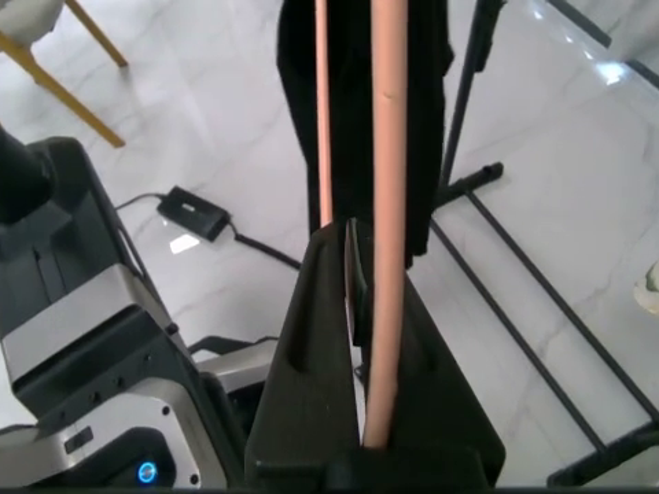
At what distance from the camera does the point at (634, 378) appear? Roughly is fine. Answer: 41 inches
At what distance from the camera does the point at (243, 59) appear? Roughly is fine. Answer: 65 inches
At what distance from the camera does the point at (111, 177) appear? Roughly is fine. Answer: 57 inches
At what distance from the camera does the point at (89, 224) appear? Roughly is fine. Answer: 18 inches
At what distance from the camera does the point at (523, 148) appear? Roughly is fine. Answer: 54 inches
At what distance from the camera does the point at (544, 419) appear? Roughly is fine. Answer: 40 inches
